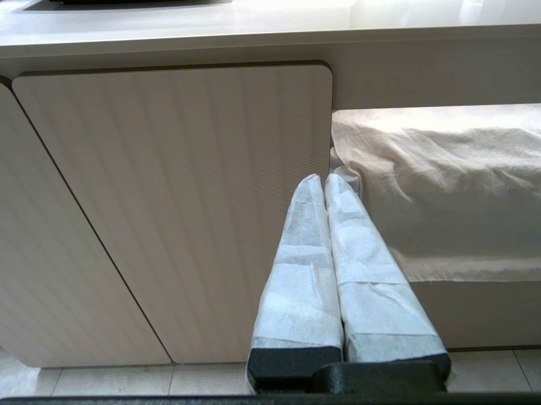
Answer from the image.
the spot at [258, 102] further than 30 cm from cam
Yes
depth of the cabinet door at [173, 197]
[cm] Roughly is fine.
61
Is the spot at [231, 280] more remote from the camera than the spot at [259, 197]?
Yes
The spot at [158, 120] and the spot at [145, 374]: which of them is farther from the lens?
spot at [145, 374]
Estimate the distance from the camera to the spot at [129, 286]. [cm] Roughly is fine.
79
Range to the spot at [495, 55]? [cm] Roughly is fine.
44
